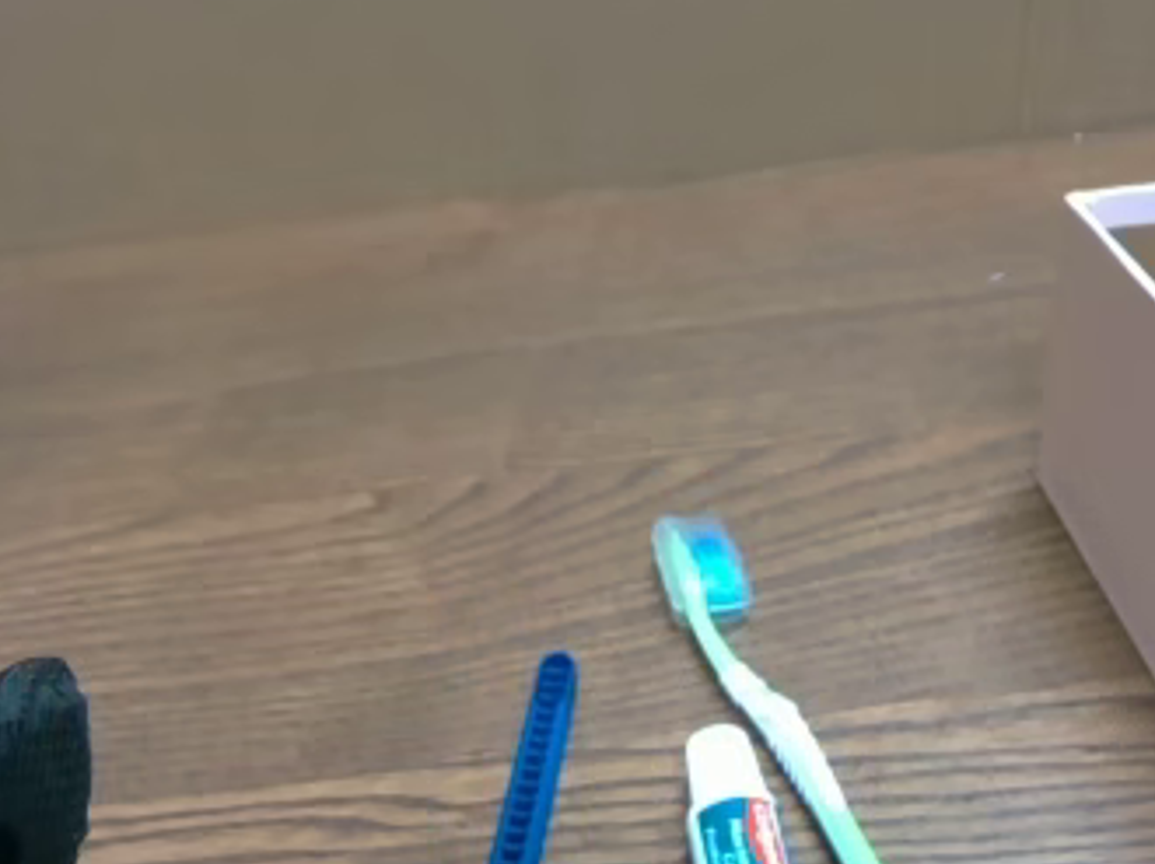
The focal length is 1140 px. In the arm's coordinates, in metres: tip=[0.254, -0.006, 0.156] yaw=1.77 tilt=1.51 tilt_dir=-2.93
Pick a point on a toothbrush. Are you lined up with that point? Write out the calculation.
Toothbrush: pixel (754, 701)
Going straight down, the gripper lands: below the picture
Error right in the picture ~ 0.013 m
Error up in the picture ~ 0.139 m
Picture right, in the arm's axes = (cos(yaw), sin(yaw)) = (cos(1.77), sin(1.77)) = (-0.198, 0.980)
Picture up, in the arm's axes = (-sin(yaw), cos(yaw)) = (-0.980, -0.198)
Move = error right * picture right + error up * picture up = 0.013 * (-0.198, 0.980) + 0.139 * (-0.980, -0.198) = (-0.139, -0.015) m
Goal = tip + move = (0.254, -0.006) + (-0.139, -0.015) = (0.115, -0.021) m
Distance to move = sqrt((-0.139)**2 + (-0.015)**2) = 0.140 m
Lined up (within 0.02 m)? 0.140 >= 0.02, so no
